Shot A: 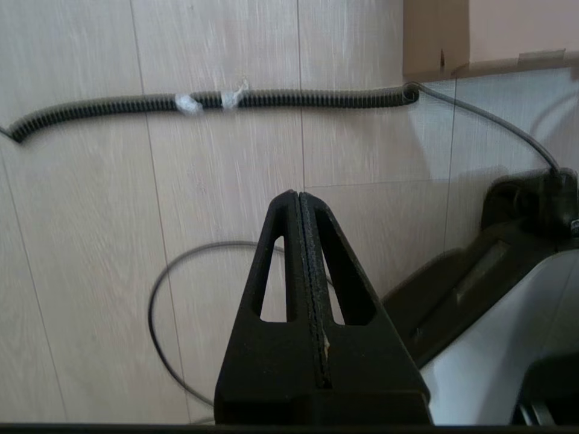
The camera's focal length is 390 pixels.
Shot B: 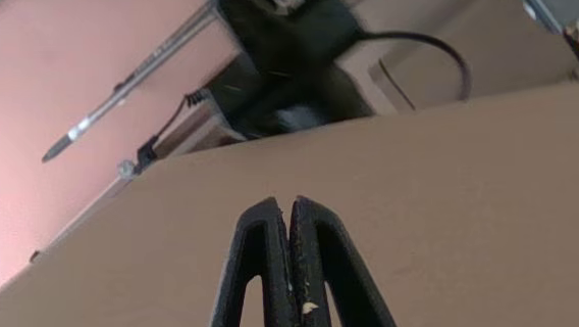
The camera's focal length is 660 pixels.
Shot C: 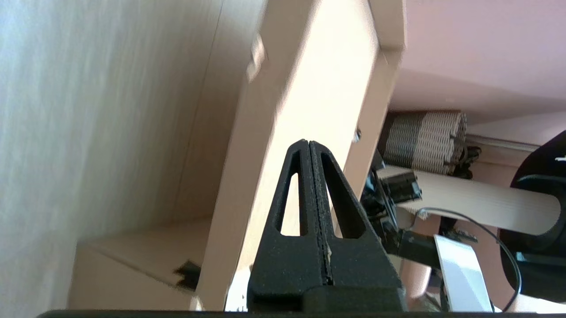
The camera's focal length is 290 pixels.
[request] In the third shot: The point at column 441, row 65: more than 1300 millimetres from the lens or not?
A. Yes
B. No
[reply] B.
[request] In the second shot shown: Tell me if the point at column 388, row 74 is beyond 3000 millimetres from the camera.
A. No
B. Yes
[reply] A.
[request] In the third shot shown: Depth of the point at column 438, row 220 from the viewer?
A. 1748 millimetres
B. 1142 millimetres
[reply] B.
